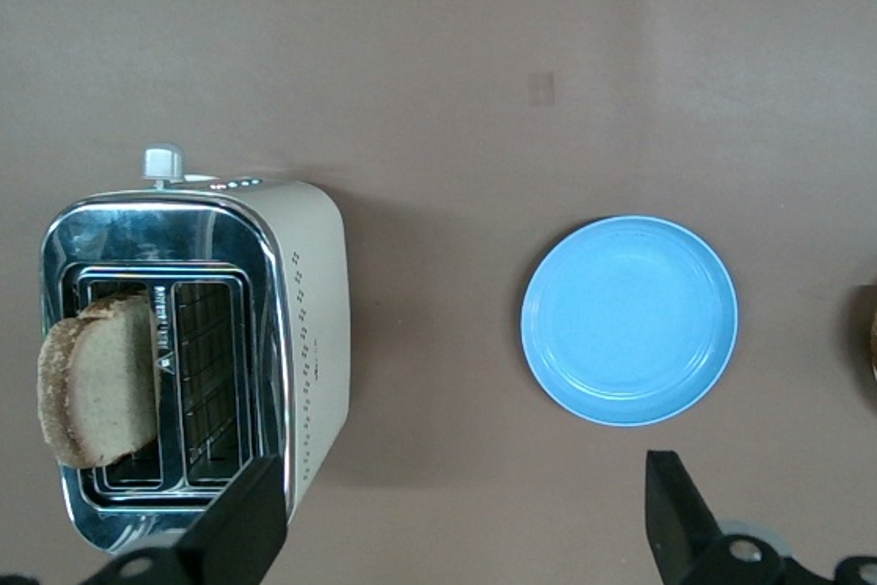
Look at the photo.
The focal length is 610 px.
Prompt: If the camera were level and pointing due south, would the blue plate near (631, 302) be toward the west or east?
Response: West.

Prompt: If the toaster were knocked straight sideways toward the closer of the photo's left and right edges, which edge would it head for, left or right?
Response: Left.

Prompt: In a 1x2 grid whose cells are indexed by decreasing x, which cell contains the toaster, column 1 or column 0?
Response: Column 1.

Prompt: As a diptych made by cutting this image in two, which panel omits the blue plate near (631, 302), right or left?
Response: Left.

